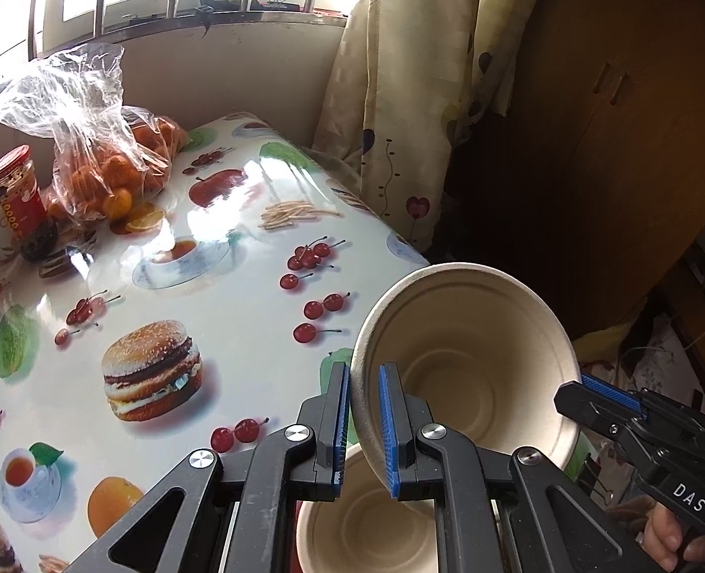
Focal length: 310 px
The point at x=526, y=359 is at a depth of 6.3 inches.
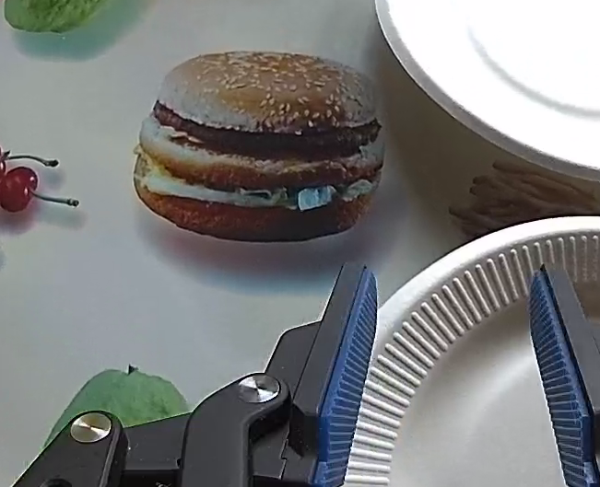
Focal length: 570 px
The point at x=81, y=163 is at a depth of 8.2 inches.
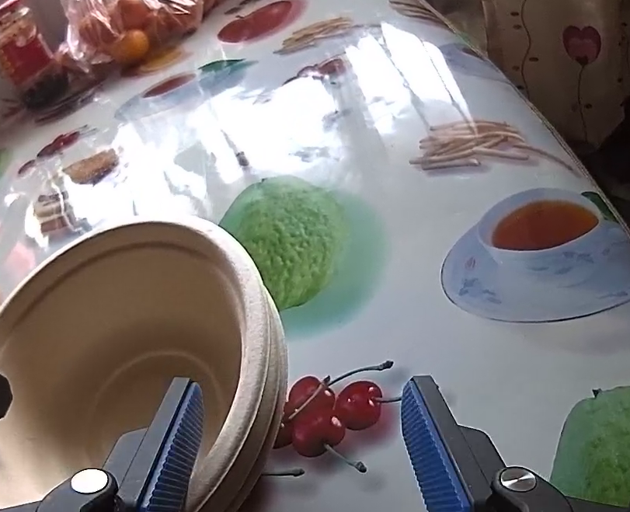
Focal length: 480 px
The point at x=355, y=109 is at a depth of 11.2 inches.
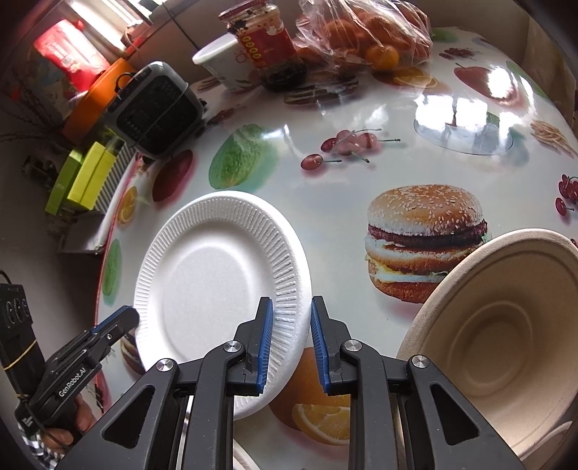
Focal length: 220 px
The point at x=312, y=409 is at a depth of 4.6 inches.
